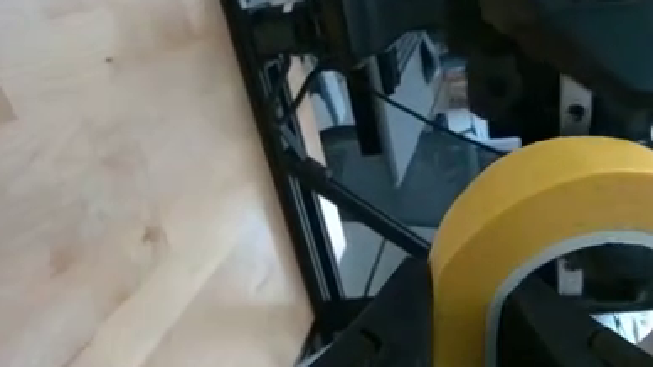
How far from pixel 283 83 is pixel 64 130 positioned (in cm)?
30.1

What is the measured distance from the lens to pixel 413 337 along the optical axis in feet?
0.234

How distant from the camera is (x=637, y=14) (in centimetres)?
12.0

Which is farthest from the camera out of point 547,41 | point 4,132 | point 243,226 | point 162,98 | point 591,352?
point 243,226

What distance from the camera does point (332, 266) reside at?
0.737m

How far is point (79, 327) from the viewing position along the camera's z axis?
1.187ft

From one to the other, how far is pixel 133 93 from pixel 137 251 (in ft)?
0.387

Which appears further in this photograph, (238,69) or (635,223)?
(238,69)

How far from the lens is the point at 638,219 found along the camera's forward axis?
82mm

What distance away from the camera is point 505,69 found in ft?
0.603

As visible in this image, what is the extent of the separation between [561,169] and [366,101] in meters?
0.848

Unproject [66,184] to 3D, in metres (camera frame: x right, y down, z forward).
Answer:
(-0.159, 0.000, 0.364)

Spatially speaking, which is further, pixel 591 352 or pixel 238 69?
pixel 238 69

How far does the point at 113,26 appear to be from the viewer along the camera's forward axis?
419mm

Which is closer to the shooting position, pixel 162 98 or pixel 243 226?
pixel 162 98

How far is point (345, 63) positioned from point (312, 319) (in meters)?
0.330

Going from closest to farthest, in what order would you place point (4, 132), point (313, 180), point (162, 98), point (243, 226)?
point (4, 132) → point (162, 98) → point (243, 226) → point (313, 180)

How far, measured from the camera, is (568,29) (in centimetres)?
11.9

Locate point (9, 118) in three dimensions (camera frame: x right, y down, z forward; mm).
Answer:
(-175, -36, 331)

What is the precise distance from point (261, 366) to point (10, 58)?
0.368 m

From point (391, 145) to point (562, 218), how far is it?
0.869 metres

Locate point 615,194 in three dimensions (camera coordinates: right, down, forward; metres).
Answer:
(0.046, 0.002, 0.081)

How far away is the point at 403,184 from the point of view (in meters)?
1.007
